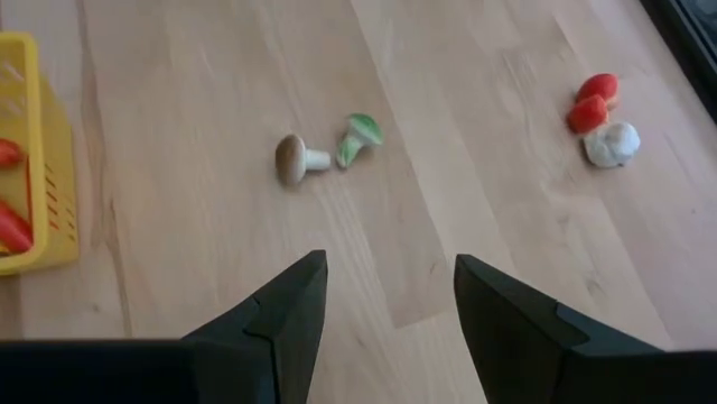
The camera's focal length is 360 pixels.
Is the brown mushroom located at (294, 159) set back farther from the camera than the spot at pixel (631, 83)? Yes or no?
No
